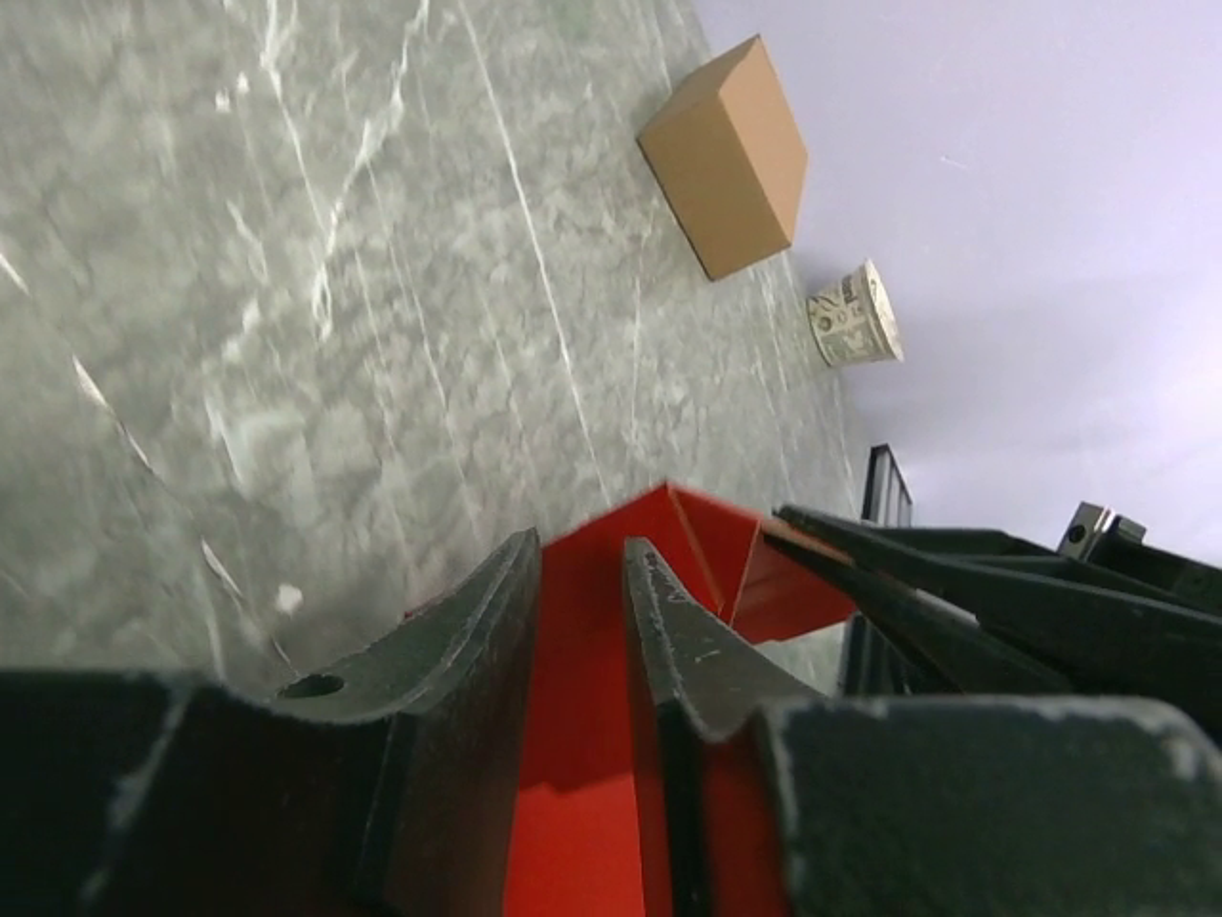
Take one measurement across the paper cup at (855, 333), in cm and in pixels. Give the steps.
Physical size ~ 7.0 cm
Opposite edges: (839, 282), (865, 362)
Size in the image = sqrt((865 - 839)**2 + (362 - 282)**2) = 84 px
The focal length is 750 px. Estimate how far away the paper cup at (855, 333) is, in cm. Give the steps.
Depth = focal length * physical size / size in the image = 750 * 7.0 / 84 = 62.5 cm
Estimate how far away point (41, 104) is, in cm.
14.5
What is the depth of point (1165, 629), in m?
0.155
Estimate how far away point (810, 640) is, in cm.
42.9
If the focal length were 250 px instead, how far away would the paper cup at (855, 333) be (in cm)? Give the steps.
Depth = focal length * physical size / size in the image = 250 * 7.0 / 84 = 20.8 cm
